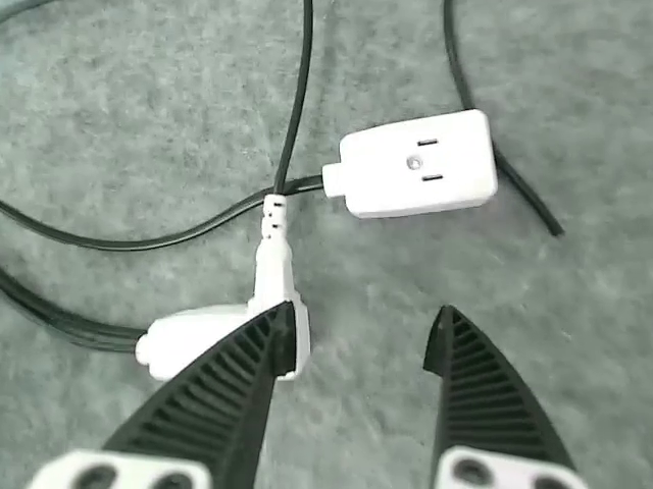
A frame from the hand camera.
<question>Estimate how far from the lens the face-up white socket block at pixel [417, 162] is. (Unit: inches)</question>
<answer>roughly 6.1 in</answer>
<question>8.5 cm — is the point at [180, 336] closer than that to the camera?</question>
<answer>no</answer>
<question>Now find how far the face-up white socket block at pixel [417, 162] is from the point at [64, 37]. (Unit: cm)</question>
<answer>roughly 16.1 cm</answer>
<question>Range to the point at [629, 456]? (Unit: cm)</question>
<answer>roughly 15.7 cm</answer>
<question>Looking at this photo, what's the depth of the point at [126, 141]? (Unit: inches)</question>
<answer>roughly 7.4 in</answer>
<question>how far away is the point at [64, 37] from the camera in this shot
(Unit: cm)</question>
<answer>roughly 19.6 cm</answer>
